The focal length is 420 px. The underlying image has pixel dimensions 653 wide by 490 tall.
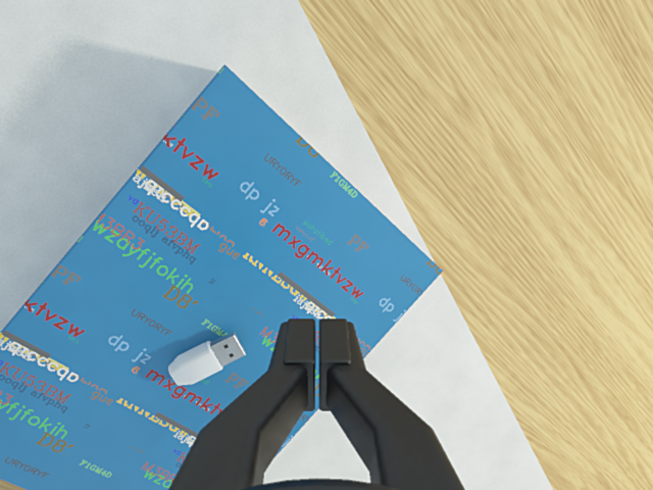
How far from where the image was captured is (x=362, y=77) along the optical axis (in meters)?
0.213

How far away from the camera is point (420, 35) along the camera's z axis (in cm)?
21.4

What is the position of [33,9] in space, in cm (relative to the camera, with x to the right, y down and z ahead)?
(-12.1, -9.7, 17.3)

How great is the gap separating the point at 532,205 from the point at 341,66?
0.145m

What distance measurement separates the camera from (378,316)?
0.706 ft

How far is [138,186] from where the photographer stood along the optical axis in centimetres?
17.1

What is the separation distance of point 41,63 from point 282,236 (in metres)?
0.126

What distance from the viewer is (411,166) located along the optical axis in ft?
0.763

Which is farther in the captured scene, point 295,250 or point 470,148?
point 470,148

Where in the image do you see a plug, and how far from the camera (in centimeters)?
(205, 359), 18.9 centimeters

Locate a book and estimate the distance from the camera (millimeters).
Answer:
[185,285], 187 millimeters

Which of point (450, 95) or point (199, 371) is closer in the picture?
point (199, 371)

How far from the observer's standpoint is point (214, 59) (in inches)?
7.63

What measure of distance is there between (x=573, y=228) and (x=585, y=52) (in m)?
0.105

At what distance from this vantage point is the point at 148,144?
7.75 inches

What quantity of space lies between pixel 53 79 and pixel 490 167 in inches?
8.86

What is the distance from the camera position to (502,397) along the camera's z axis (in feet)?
0.968

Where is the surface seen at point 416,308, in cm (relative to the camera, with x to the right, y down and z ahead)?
(5.6, 3.9, 25.8)

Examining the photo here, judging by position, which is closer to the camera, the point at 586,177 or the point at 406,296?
the point at 406,296
